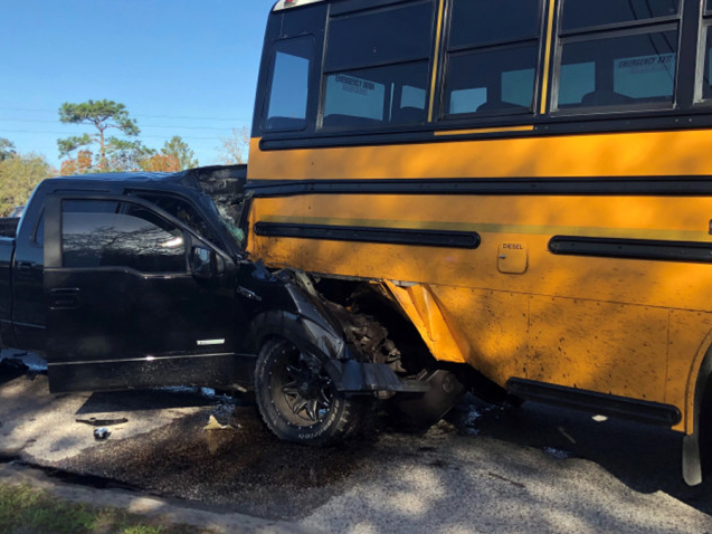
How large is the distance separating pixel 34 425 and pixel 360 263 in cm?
297

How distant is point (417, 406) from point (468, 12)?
2793 mm

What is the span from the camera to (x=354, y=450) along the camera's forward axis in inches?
195

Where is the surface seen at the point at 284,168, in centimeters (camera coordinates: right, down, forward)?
(-56, -77, 543)

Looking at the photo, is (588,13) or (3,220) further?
(3,220)

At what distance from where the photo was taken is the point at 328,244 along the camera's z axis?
512cm

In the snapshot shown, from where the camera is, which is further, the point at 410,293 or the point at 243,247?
the point at 243,247

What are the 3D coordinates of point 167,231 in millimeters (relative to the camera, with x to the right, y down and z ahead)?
(-1456, -271, 5318)

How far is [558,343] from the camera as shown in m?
4.18

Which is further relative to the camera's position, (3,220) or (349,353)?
(3,220)

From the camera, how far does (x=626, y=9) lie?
3.94m

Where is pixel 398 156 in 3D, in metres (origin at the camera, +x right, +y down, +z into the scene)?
(0.29, -0.75, 4.77)

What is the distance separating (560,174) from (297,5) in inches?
105

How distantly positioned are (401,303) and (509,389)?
0.86 metres

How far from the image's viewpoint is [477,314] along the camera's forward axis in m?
4.45

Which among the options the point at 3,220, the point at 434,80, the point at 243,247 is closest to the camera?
the point at 434,80

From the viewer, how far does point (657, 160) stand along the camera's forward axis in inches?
148

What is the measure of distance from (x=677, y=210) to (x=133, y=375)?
12.6 feet

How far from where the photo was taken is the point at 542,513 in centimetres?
393

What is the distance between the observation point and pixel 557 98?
4140 millimetres

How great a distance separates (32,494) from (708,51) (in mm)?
4455

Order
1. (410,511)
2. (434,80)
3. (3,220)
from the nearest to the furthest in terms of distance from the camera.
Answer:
(410,511) → (434,80) → (3,220)

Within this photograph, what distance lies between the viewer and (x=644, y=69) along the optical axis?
3911mm
